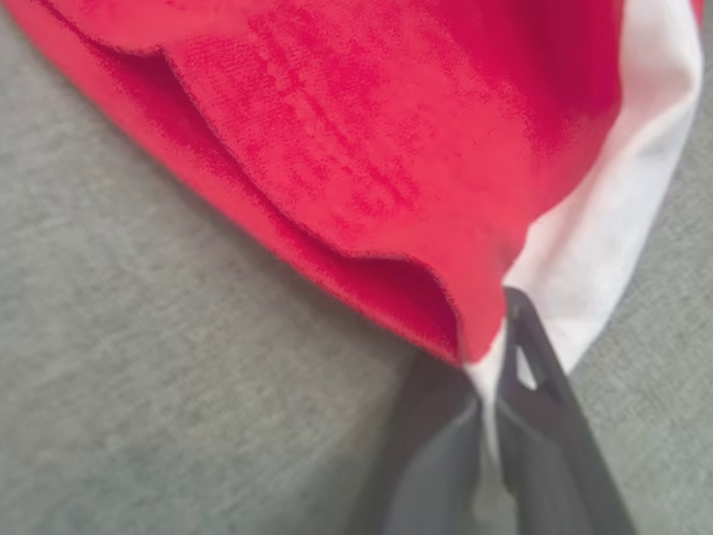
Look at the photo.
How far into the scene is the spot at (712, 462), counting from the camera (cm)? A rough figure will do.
11 cm
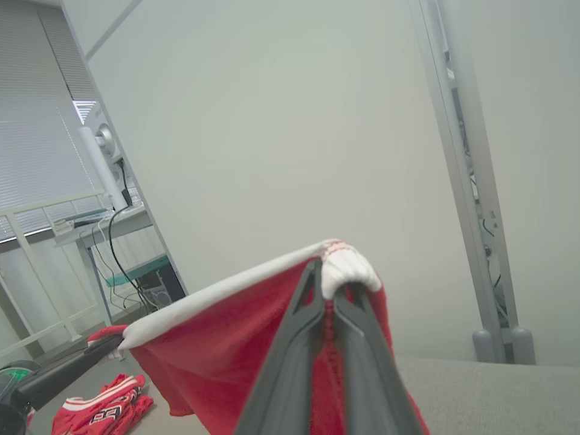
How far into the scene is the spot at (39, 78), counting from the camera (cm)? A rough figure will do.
245 cm
